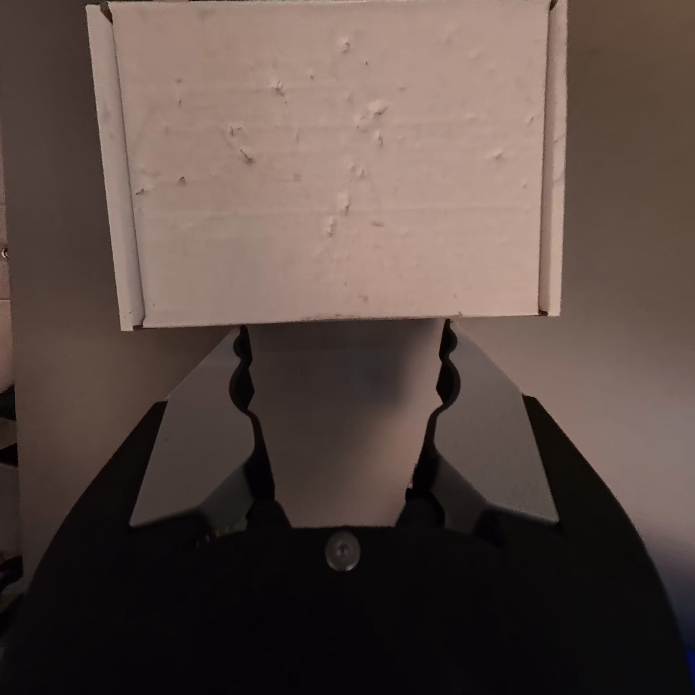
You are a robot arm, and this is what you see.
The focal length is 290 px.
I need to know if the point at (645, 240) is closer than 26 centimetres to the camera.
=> Yes.
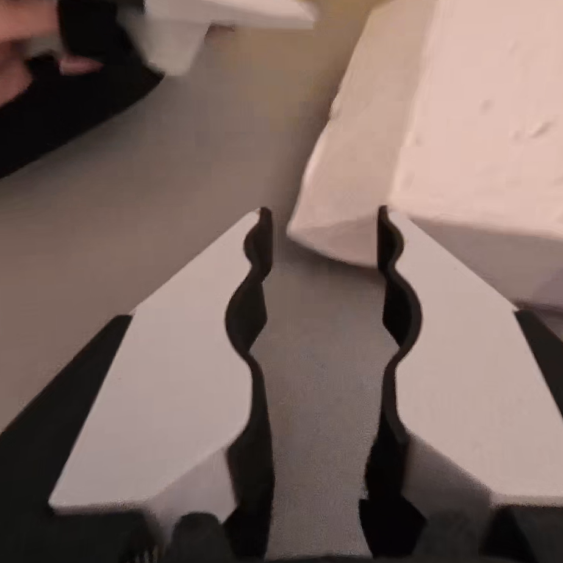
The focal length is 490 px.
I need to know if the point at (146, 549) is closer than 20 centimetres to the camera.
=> Yes.
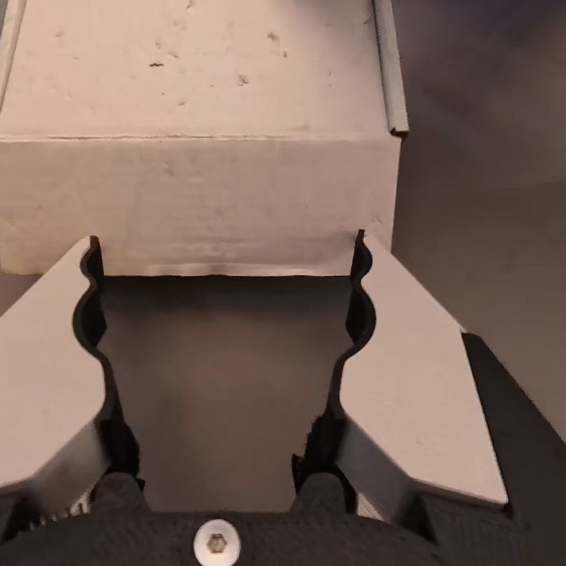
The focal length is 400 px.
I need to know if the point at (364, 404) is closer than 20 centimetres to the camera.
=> Yes.
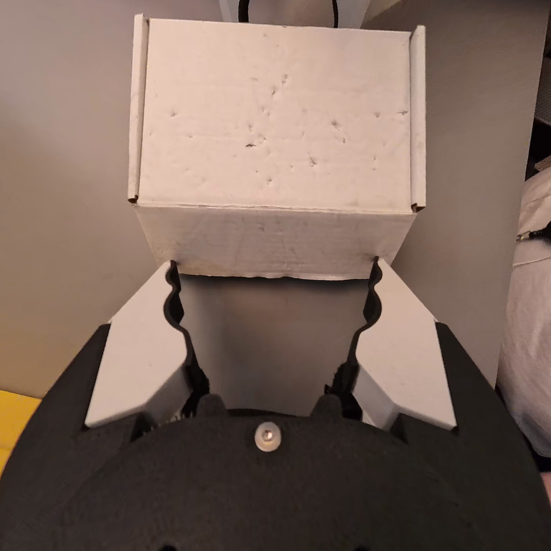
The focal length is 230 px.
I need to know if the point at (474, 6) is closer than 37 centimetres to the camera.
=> Yes.
